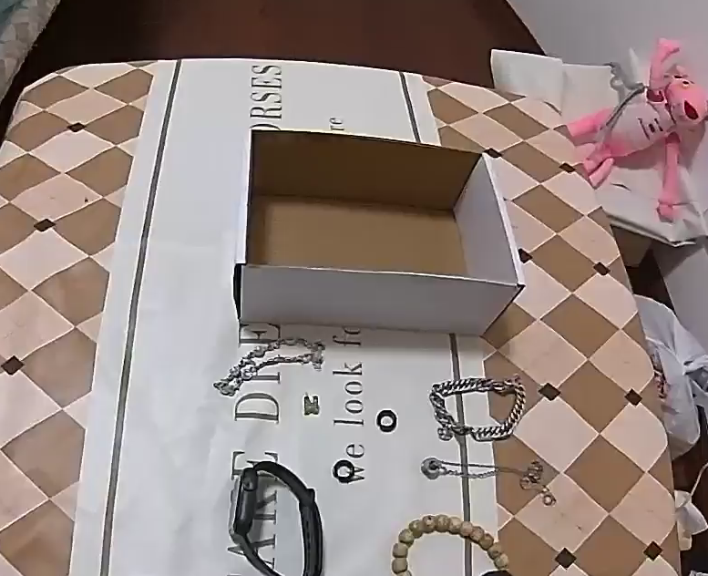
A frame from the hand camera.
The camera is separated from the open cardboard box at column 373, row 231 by 43.5 centimeters.
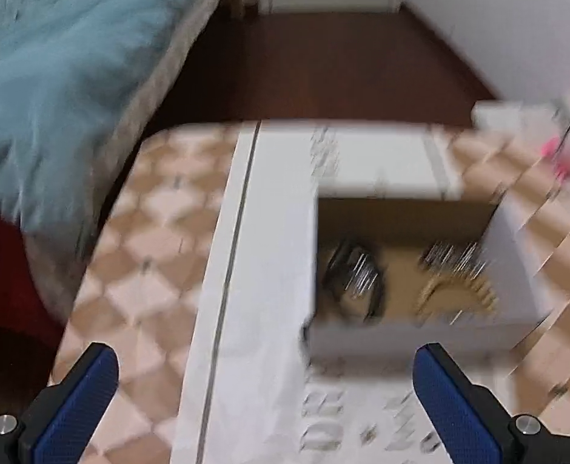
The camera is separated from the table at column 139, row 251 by 35.6 centimeters.
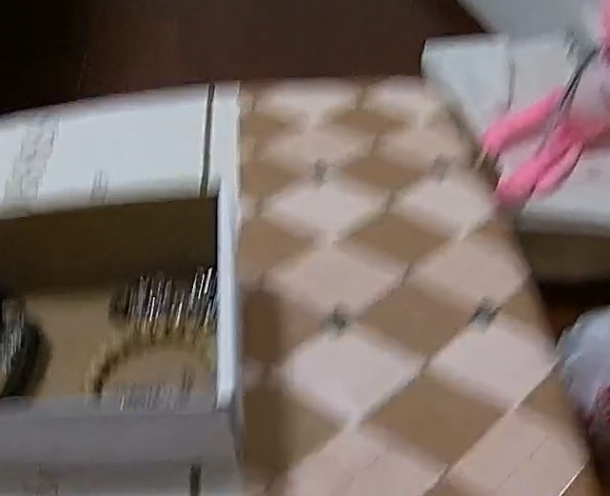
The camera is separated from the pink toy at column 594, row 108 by 76.3 centimeters.
